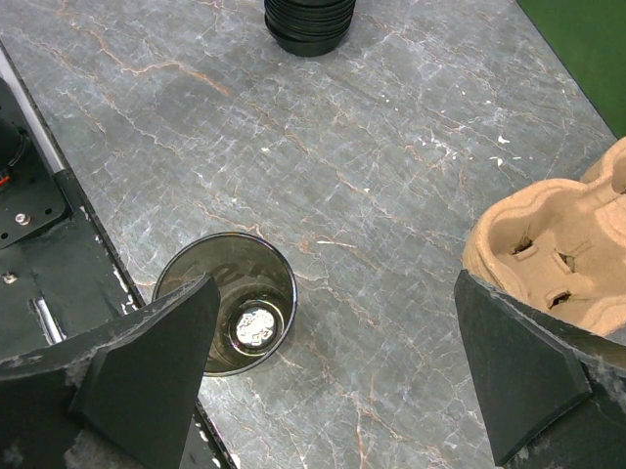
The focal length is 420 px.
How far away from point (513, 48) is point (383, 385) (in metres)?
0.372

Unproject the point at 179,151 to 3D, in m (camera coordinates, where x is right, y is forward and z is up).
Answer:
(-0.128, 0.417, 0.080)

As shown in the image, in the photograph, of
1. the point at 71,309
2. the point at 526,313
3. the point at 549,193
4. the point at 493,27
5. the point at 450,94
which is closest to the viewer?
the point at 526,313

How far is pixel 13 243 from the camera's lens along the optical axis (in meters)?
0.384

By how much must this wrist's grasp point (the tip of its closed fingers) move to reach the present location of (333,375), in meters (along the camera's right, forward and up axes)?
(0.008, 0.177, -0.092)

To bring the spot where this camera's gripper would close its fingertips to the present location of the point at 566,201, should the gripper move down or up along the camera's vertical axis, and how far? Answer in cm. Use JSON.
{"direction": "up", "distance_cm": 4.1}

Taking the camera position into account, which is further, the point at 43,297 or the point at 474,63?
the point at 474,63

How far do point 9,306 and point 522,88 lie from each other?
512 millimetres

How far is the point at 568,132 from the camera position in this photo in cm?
39.3

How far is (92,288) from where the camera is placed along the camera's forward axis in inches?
14.52

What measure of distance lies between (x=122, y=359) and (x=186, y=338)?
3.4cm

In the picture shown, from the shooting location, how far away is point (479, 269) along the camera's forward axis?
27.6cm

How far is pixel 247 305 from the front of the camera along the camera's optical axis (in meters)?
0.351

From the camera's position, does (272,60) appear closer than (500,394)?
No

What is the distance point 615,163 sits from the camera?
11.51 inches

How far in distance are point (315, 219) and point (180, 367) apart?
0.270m

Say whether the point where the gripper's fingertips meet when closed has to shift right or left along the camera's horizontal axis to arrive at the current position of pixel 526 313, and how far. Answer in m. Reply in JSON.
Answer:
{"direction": "right", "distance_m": 0.045}

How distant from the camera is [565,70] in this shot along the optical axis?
42.1cm

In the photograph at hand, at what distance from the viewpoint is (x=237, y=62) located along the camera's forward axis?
0.456 metres

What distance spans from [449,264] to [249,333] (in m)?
0.175

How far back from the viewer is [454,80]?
42.6 cm

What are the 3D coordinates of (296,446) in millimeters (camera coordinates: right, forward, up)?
(-11, 310, -155)

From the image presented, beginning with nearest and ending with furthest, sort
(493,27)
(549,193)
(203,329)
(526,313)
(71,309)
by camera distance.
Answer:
(526,313)
(203,329)
(549,193)
(71,309)
(493,27)

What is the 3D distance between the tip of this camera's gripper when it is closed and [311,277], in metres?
0.210

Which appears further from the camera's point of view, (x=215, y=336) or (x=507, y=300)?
(x=215, y=336)

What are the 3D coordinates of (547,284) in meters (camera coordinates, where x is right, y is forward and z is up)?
(0.173, 0.300, -0.037)

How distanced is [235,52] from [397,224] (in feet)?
0.860
